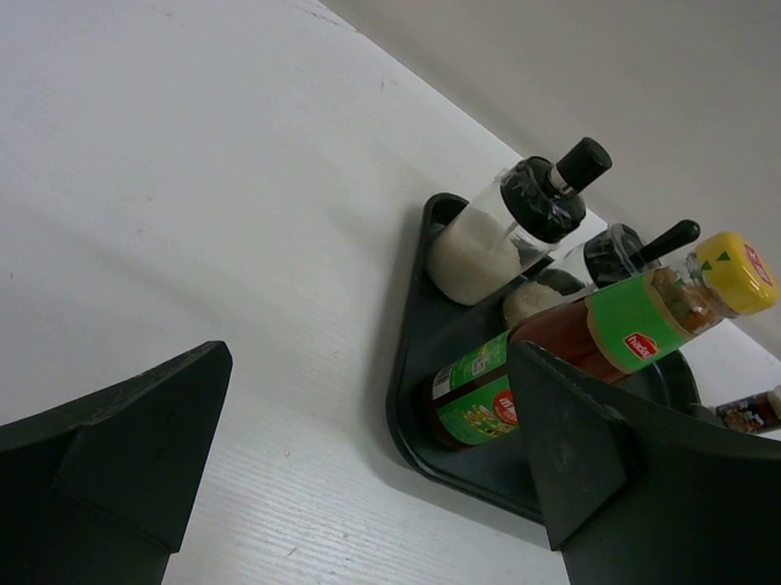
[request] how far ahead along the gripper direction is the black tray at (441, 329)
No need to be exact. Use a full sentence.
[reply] The along-axis distance from the fingertips to the black tray at (441, 329) works out to 12 centimeters.
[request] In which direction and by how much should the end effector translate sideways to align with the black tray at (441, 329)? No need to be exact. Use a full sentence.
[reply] The lateral offset of the black tray at (441, 329) from the gripper fingertips is 5 centimeters right.
